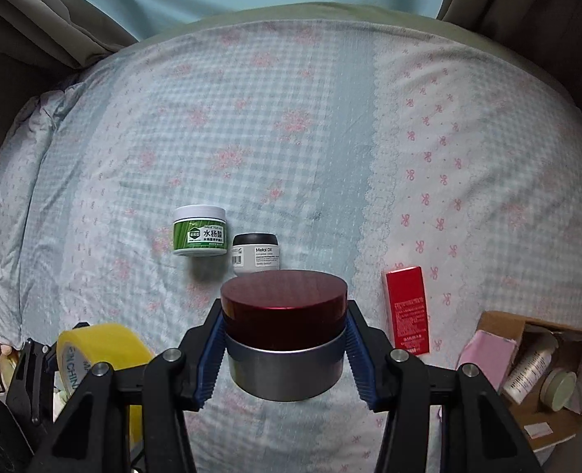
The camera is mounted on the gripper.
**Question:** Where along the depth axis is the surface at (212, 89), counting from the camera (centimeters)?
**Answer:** 37.9 cm

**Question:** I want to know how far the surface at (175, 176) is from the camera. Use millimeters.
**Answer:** 363 mm

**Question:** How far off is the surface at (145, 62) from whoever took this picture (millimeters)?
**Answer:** 436 mm

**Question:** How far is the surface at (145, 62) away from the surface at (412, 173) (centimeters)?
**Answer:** 63.4 cm

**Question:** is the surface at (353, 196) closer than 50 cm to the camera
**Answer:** yes

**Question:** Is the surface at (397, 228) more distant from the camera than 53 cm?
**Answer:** no

